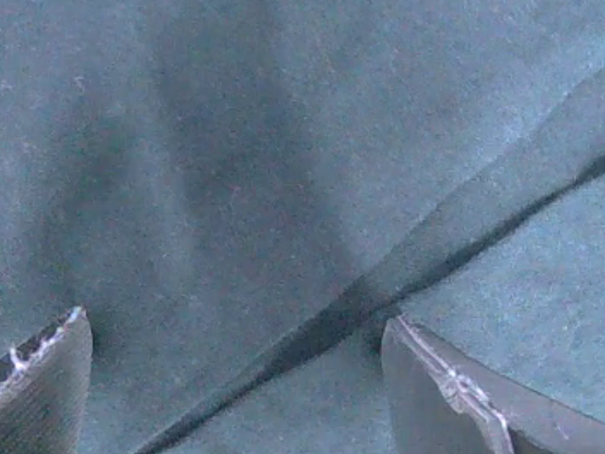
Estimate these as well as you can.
**Question:** Estimate the camera's range to the spot at pixel x=308, y=308. Give it in mm.
**Answer:** 150

**Question:** How far off is the spot at pixel x=229, y=387 from whoever took this picture (mm)?
**Answer:** 156

**Question:** If you measured straight from the cloth near x=256, y=90 to the spot at pixel x=66, y=150 with a ruler, what would you get (mm)?
**Answer:** 40

**Question:** Work out which of the spot at pixel x=549, y=286 and the spot at pixel x=66, y=150 is closer to the camera.
**Answer:** spot at pixel x=66, y=150

**Question:** distance from camera to the cloth near x=256, y=90 (mm)?
**Answer:** 133

**Question:** So how far away from us is the spot at pixel x=296, y=9 in this picture (mm)?
**Answer:** 128

**Question:** depth of the spot at pixel x=294, y=202
Give it in mm.
**Answer:** 141

